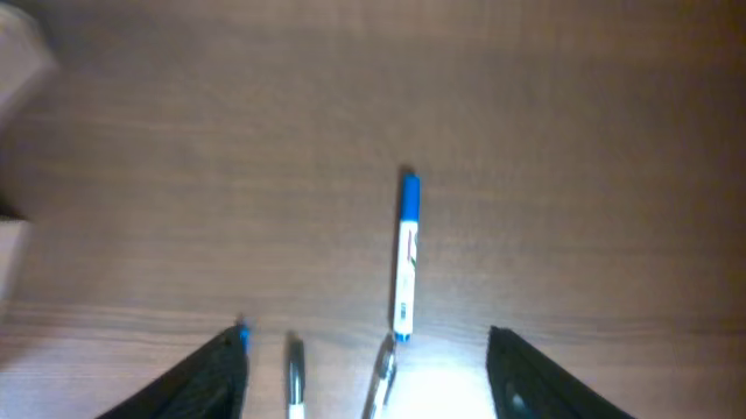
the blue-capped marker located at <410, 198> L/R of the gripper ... right
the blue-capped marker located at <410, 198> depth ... 32 centimeters
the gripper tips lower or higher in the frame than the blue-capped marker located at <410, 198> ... lower
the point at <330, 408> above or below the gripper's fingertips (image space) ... below
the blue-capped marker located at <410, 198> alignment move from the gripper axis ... 3 centimeters to the right / 5 centimeters down
